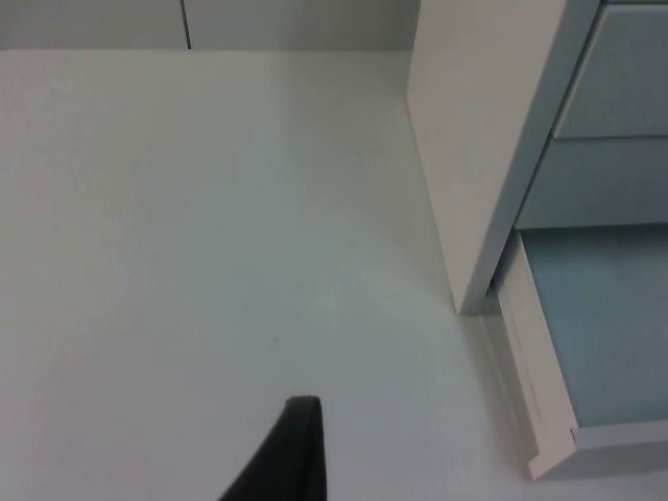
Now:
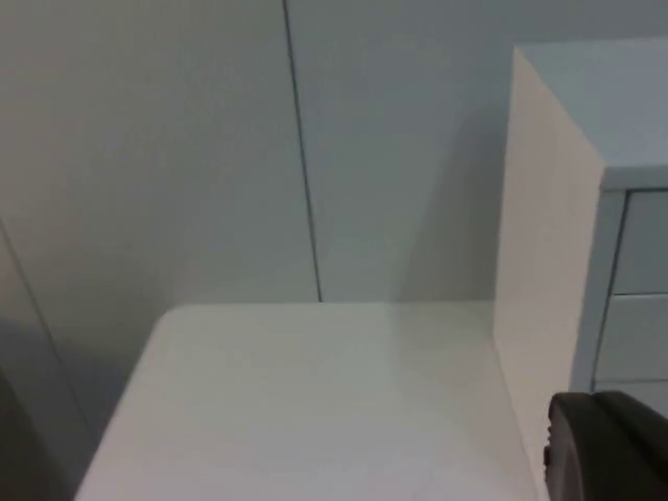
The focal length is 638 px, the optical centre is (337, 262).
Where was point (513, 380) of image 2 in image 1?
[430, 149]
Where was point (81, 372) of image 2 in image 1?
out of view
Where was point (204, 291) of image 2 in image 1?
[27, 31]
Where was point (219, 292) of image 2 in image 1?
[49, 33]
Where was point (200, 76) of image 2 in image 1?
out of view
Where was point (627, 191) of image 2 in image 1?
out of view
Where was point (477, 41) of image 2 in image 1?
out of view
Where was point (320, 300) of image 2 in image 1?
[190, 47]
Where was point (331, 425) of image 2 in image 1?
[206, 206]
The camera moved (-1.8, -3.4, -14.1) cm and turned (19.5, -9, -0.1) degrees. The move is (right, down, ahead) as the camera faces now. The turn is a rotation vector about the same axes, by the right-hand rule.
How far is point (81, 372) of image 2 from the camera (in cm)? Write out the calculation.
Match in image 1: out of view, so can't triangulate
Estimated depth ~ 92.0 cm
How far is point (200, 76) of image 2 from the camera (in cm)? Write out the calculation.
Match in image 1: out of view, so can't triangulate
Estimated depth ~ 67.5 cm
